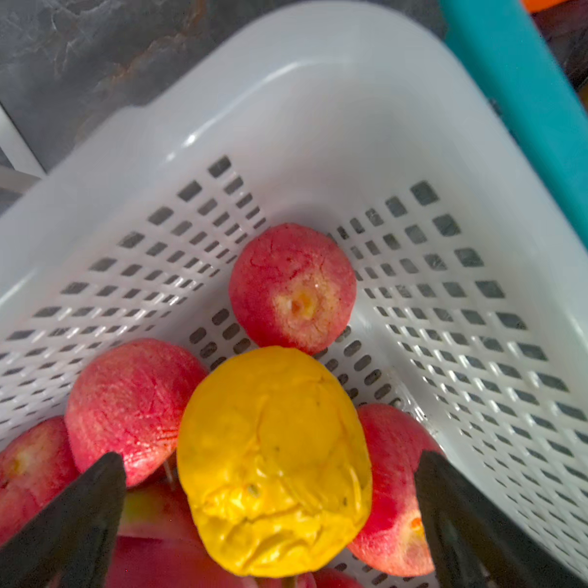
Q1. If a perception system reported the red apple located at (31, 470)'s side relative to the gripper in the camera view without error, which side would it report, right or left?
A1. left

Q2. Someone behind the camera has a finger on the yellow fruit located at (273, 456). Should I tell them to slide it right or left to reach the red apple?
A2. left

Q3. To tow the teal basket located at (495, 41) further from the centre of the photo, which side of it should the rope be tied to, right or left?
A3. right

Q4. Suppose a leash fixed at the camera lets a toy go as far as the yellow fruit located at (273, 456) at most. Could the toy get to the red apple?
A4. no

